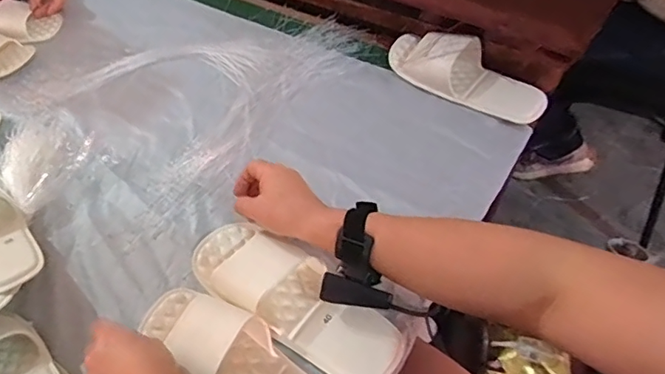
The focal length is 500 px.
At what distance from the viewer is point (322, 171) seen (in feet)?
2.251

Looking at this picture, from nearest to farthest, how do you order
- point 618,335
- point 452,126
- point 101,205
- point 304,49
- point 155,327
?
point 618,335 < point 155,327 < point 101,205 < point 452,126 < point 304,49

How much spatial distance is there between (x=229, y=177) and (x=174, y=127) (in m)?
0.141

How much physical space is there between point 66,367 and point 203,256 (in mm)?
189

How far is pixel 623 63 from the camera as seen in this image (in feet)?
3.851

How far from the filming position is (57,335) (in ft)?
1.755

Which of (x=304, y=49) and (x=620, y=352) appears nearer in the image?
(x=620, y=352)

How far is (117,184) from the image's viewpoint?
0.665 m

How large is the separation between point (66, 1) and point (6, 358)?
722mm

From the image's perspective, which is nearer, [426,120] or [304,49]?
[426,120]

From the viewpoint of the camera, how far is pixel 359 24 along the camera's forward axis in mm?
892

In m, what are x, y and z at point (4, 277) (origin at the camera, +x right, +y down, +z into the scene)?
(-0.351, 0.097, 0.499)

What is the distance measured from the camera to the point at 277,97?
76.3cm

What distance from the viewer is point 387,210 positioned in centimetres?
65.1

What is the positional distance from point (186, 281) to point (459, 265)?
31.0cm

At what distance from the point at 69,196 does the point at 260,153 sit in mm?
266

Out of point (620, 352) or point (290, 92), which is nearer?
point (620, 352)

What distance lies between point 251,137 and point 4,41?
509 mm

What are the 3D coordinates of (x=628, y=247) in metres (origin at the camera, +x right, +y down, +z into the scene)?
(0.454, 0.094, 0.855)

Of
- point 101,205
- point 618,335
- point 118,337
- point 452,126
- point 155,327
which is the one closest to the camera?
point 618,335

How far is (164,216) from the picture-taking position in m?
0.632

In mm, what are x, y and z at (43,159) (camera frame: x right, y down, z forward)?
(-395, -38, 648)

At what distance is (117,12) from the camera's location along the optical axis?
0.993 meters
